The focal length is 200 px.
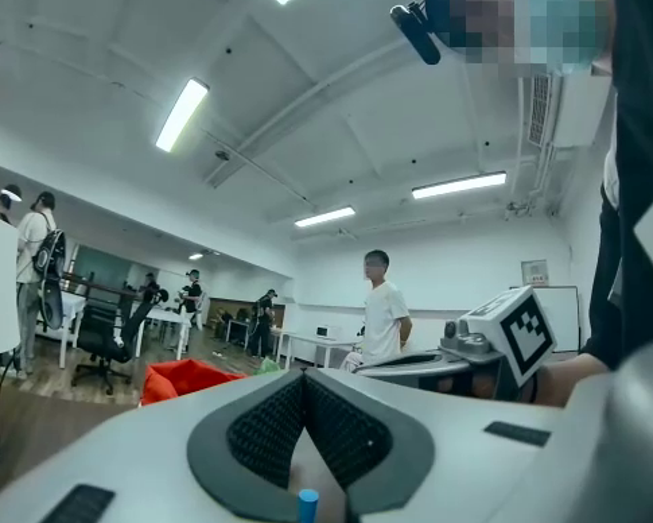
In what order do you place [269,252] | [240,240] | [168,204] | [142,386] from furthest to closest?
[269,252] > [240,240] > [168,204] > [142,386]

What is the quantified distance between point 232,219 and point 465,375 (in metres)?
4.37

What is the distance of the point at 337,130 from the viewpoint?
99.78 inches

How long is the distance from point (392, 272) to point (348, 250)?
116.6 centimetres

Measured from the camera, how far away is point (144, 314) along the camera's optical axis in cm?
153.1

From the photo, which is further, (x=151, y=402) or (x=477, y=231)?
(x=477, y=231)

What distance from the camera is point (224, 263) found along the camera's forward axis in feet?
17.82

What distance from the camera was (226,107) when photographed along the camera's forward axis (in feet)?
7.21

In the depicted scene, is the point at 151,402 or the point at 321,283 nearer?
the point at 151,402

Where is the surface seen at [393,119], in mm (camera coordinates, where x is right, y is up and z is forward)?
(895, 1799, 2286)

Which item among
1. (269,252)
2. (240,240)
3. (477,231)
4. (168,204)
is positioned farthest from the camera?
(269,252)

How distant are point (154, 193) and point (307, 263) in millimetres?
3684

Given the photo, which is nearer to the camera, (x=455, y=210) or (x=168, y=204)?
(x=168, y=204)

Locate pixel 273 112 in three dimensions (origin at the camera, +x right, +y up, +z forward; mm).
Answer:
(-652, 2025, 2344)

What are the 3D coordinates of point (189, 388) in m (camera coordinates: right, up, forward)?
(-0.208, -0.200, 0.239)

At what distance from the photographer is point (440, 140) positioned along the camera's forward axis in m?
2.45

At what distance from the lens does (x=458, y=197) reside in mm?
3173

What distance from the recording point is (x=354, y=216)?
4.26m

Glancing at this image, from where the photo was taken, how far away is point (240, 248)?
157.16 inches

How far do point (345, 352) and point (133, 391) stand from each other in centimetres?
362.3

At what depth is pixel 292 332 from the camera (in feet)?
15.01

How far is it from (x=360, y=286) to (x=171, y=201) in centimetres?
401.7

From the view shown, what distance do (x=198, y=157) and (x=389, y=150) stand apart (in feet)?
10.46
